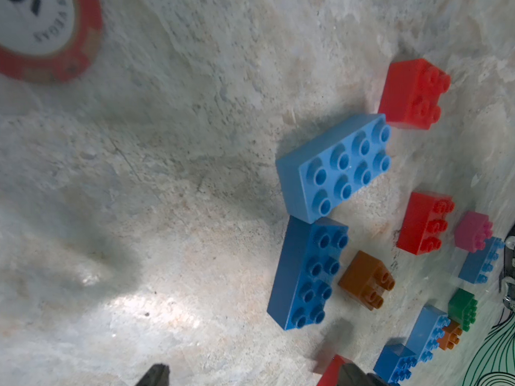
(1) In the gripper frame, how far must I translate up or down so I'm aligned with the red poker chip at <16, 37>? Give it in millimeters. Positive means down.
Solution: -101
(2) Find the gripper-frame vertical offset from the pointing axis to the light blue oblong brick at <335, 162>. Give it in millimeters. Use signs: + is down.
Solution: -59
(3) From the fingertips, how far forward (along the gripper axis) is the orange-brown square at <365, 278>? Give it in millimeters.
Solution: 93
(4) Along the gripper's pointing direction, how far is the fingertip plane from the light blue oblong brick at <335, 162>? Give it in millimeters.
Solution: 64
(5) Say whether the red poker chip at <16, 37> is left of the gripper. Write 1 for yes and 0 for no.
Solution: 1
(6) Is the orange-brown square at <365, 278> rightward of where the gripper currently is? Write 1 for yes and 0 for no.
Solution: 1
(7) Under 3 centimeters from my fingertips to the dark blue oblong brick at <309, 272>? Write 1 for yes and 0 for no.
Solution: 0
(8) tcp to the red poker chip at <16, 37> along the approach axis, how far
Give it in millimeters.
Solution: 24
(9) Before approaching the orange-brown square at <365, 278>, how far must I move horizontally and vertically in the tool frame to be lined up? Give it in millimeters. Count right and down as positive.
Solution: (85, 30)
